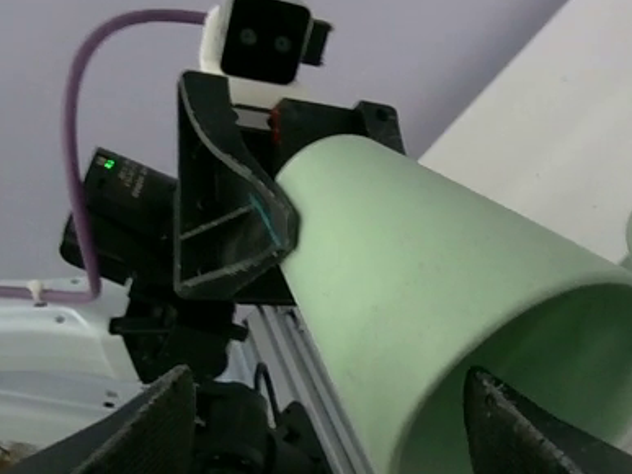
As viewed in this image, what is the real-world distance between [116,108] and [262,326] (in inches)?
12.48

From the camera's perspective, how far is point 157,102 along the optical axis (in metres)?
0.73

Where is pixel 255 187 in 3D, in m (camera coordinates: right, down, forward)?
(-0.021, -0.017, 0.230)

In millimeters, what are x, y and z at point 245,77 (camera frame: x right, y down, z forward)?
(-35, -80, 331)

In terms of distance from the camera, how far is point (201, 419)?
0.51 m

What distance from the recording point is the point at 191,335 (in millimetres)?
390

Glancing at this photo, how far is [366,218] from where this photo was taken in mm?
197

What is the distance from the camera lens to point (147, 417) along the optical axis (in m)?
0.11

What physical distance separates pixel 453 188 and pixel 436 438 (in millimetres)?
79

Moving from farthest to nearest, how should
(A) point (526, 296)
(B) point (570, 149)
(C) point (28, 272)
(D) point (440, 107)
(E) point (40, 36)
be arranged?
(D) point (440, 107) > (C) point (28, 272) > (E) point (40, 36) > (B) point (570, 149) > (A) point (526, 296)

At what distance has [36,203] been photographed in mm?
741

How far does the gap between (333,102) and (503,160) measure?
223 millimetres

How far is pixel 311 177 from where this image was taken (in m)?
0.23

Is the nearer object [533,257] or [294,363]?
[533,257]

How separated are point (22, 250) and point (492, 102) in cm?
57.9

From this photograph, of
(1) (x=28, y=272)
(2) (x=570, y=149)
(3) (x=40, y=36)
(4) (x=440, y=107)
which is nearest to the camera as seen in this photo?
(2) (x=570, y=149)

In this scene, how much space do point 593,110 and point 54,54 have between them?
1.800ft

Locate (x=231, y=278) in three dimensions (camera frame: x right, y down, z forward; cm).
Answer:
(-3.2, 1.6, 24.1)

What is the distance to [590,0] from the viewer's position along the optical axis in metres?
0.74

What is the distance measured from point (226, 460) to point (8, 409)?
0.17 meters

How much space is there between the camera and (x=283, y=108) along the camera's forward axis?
1.017 feet

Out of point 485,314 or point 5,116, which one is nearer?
point 485,314

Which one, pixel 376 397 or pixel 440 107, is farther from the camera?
pixel 440 107
